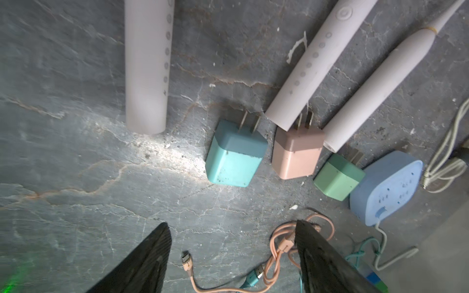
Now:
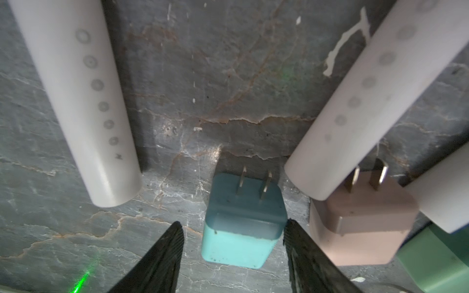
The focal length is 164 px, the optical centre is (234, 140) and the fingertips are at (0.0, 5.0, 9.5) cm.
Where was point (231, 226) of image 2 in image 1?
[238, 147]
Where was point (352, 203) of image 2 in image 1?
[298, 133]
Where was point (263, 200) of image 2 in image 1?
[254, 134]
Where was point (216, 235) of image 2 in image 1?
[227, 155]
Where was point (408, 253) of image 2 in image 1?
[319, 178]
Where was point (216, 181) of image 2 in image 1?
[222, 124]
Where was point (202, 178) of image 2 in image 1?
[207, 126]
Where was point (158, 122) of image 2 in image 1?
[184, 76]
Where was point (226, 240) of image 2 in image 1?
[232, 159]
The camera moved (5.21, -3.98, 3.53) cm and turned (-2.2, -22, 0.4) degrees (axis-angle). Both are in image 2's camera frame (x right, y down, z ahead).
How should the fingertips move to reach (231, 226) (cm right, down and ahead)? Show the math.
In image 1: (238, 147)
Lens distortion: small
Without the rotation = (238, 147) rotated by (2.2, 22, -0.4) degrees = (305, 141)
Shift in y = 141 − 226 = -85 px
Pixels from centre = 141 − 140 = 1 px
Depth = (focal length × move down − pixels from centre × move ahead) / shift = (164 × (-3.98) − 1 × 3.53) / (-85) = (-652.72 − 3.53) / (-85) = -656.25 / (-85) = 7.7 cm
Right of the camera ≈ -0.1 cm
Down from the camera ≈ 3.8 cm
Offset = (right, down, depth) − fingertips = (-0.1, 3.8, 7.7) − (0.0, 5.0, 9.5) = (-0.1, -1.2, -1.8) cm
Between the fingers? no
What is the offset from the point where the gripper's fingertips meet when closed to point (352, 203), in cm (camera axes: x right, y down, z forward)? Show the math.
In image 1: (298, 133)
Lens distortion: small
Without the rotation = (298, 133) rotated by (2.2, 22, -0.4) degrees = (389, 123)
Shift in y = 123 − 203 = -80 px
Pixels from centre = 123 − 140 = -17 px
Depth = (focal length × move down − pixels from centre × move ahead) / shift = (164 × (-3.98) − (-17) × 3.53) / (-80) = (-652.72 − (-60.01)) / (-80) = -592.71 / (-80) = 7.4 cm
Right of the camera = (x − centre x) × depth / focal length = (352 − 234) × 7.4 / 164 = 5.3 cm
Down from the camera = (y − centre y) × depth / focal length = (203 − 140) × 7.4 / 164 = 2.8 cm
Offset = (right, down, depth) − fingertips = (5.3, 2.8, 7.4) − (0.0, 5.0, 9.5) = (5.3, -2.2, -2.1) cm
Between the fingers? no
